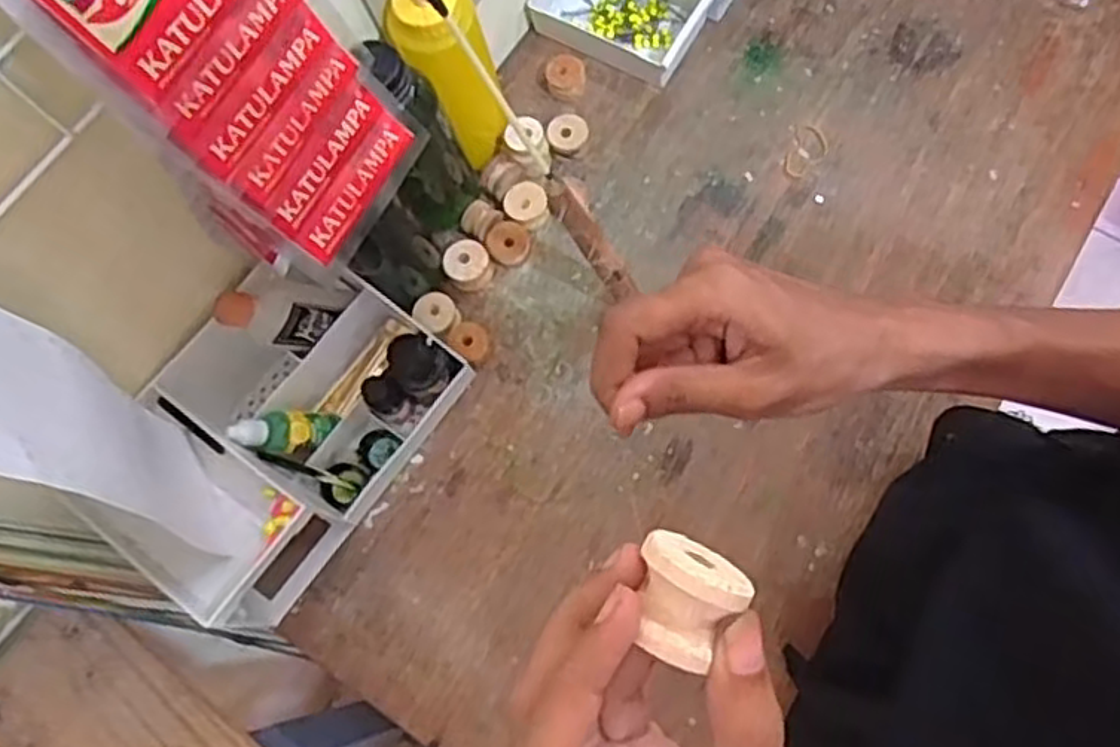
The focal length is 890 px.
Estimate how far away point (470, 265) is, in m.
0.69
